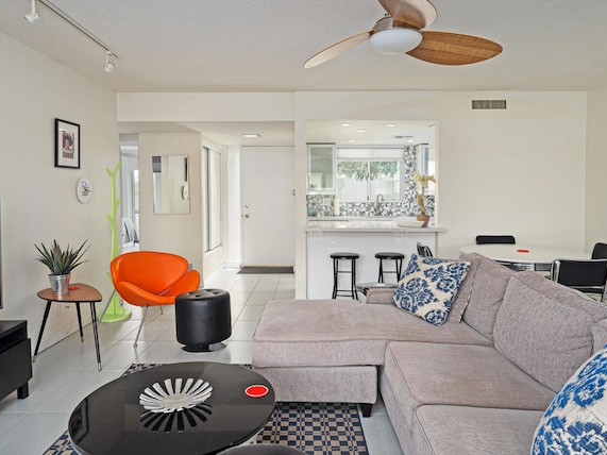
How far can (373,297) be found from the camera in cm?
355

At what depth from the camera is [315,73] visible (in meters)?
4.52

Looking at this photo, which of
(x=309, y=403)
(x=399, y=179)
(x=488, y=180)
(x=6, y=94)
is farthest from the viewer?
(x=399, y=179)

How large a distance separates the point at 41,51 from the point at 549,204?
5.39 m

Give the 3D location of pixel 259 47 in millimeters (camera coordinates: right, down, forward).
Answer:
(-348, -1436, 3695)

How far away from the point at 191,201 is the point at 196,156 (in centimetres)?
62

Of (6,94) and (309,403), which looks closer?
(309,403)

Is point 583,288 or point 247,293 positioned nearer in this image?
point 583,288

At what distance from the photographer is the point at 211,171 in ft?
24.6

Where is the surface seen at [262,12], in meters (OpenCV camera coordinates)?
(-0.27, -1.39, 2.99)

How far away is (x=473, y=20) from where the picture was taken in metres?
3.16

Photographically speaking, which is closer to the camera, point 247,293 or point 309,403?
point 309,403

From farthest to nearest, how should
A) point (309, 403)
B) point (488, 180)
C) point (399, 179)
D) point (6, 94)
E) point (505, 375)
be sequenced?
point (399, 179)
point (488, 180)
point (6, 94)
point (309, 403)
point (505, 375)

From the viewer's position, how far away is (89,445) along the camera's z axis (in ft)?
5.45

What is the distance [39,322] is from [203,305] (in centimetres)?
142

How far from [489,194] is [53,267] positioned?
14.9ft

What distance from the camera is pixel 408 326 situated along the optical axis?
9.50 feet

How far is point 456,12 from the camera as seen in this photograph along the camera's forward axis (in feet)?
9.87

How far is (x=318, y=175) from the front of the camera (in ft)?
26.2

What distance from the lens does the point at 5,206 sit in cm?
347

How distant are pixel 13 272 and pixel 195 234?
2.99 metres

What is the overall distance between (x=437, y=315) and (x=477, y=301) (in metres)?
0.26

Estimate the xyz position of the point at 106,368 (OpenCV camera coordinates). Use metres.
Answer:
(-1.52, 1.09, 3.56)
